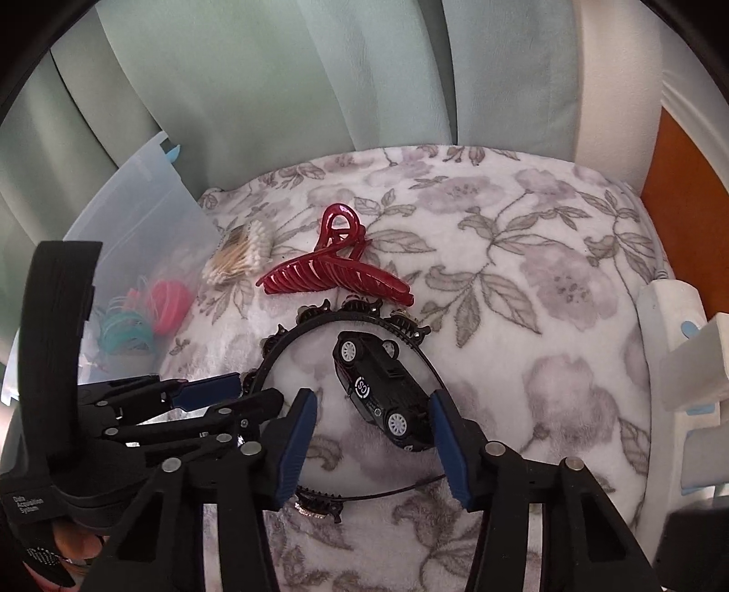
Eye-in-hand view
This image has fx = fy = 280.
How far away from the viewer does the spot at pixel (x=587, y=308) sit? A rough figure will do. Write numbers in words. thirteen centimetres
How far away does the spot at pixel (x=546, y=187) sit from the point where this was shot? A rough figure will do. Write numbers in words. nineteen centimetres
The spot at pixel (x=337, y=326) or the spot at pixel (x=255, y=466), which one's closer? the spot at pixel (x=255, y=466)
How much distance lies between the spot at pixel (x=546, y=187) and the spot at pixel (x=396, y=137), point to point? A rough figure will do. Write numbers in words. sixteen centimetres
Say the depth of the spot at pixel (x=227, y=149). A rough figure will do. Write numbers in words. thirty centimetres
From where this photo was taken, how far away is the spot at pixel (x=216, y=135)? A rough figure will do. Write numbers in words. twenty-seven centimetres
